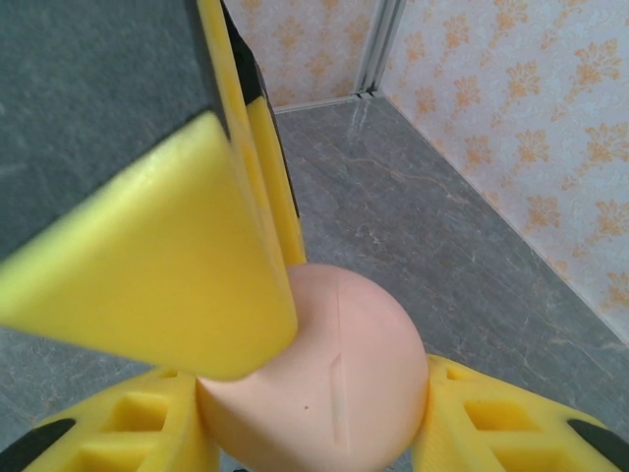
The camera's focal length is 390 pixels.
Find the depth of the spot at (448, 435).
0.06m
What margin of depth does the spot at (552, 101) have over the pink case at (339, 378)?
0.44m
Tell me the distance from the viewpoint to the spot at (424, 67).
0.68m
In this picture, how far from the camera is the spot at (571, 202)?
0.52m
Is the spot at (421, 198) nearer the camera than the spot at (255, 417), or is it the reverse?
The spot at (255, 417)
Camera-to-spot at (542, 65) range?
0.51m
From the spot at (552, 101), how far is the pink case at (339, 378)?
0.57m
